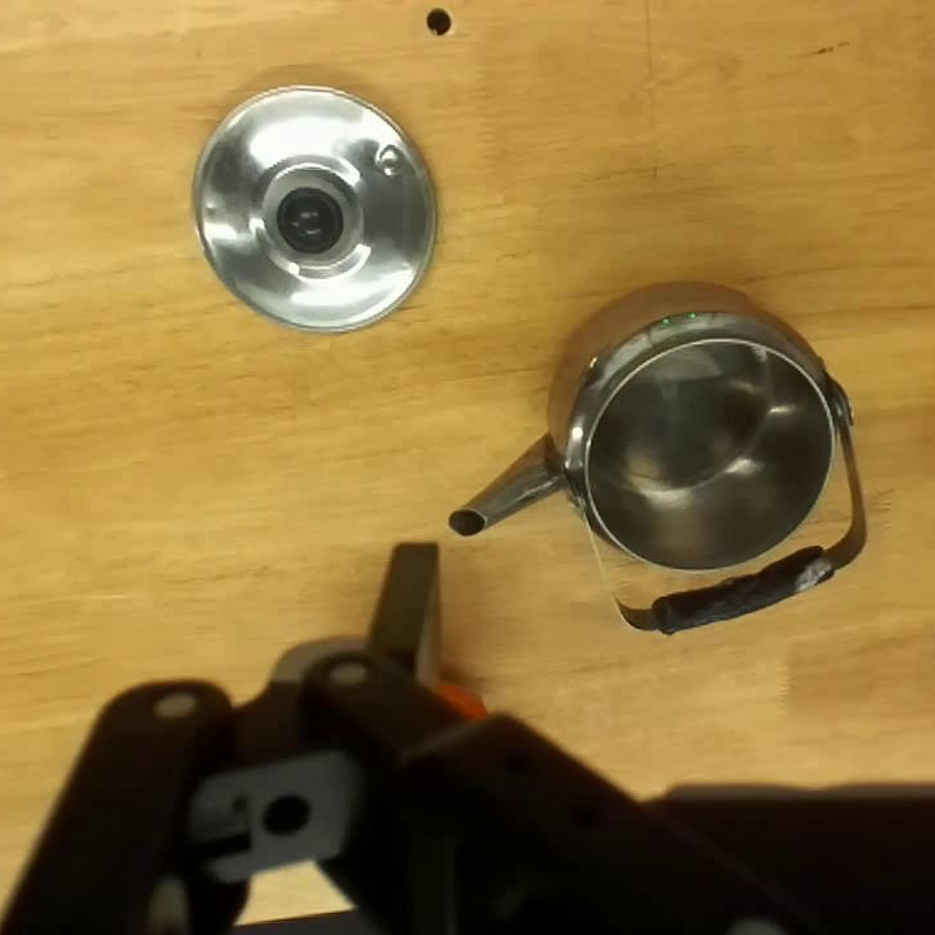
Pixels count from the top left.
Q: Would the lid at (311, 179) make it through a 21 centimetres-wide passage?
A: Yes.
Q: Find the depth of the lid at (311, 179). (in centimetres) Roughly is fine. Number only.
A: 37
